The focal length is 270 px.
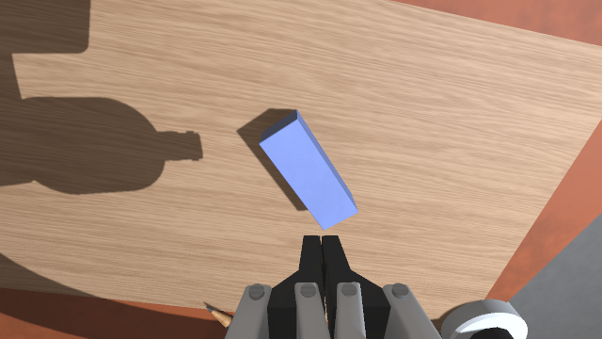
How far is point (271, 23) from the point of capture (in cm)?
18.8

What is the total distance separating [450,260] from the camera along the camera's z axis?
0.283 m

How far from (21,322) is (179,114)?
333 mm

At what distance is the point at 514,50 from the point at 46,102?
357mm

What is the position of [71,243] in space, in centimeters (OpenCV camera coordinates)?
(-22.7, 7.3, 26.5)

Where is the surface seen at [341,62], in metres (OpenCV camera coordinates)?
(0.031, -0.080, 0.200)

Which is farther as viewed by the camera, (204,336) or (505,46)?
(204,336)

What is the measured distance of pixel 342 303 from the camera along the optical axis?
74 millimetres

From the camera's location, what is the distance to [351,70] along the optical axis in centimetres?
20.2

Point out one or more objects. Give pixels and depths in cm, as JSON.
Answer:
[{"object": "block", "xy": [308, 169], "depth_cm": 20.1}]

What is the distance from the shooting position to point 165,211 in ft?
0.825

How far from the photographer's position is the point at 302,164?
0.652ft

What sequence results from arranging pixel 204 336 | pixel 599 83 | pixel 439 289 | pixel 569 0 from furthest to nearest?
pixel 204 336 > pixel 439 289 > pixel 599 83 > pixel 569 0

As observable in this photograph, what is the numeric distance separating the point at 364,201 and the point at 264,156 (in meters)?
0.102

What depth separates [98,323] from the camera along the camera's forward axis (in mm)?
315

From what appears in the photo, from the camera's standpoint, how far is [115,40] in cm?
19.1

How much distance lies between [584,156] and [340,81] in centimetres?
22.8
